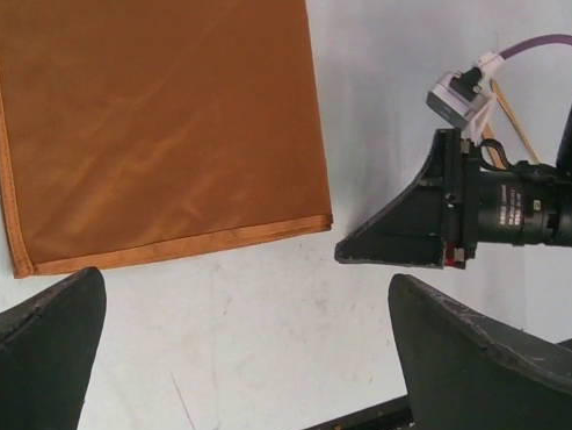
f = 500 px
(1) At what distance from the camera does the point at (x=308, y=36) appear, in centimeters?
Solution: 44.5
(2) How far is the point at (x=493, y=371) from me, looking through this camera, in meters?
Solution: 0.088
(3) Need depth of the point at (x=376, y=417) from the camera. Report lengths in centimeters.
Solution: 48.7
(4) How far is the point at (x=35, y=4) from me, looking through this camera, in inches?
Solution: 12.2
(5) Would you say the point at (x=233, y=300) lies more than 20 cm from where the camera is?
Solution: Yes
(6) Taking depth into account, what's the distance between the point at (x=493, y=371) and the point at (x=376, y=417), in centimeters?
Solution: 43.7
